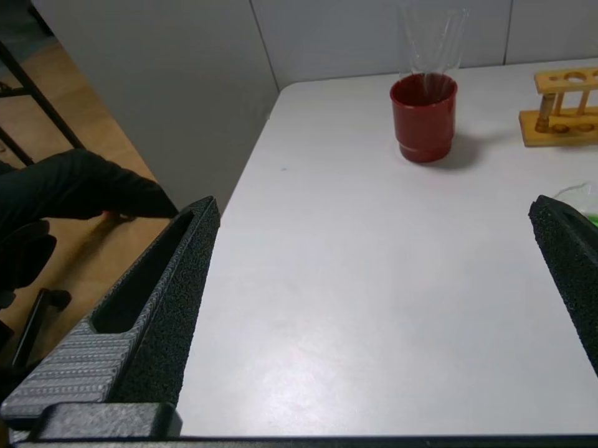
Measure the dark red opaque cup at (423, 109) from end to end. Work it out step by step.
Physical span ~ 11.2 cm
Edges: (423, 74), (423, 162)
Apparent span = 162 - 74 = 88 px
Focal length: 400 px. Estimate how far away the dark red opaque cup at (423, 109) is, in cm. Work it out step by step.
Distance = focal length * physical span / apparent span = 400 * 11.2 / 88 = 50.9 cm
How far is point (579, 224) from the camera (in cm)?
10.6
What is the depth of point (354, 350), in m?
0.373
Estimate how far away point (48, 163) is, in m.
1.039
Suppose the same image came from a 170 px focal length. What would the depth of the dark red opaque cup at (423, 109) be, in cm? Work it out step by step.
Distance = focal length * physical span / apparent span = 170 * 11.2 / 88 = 21.6 cm
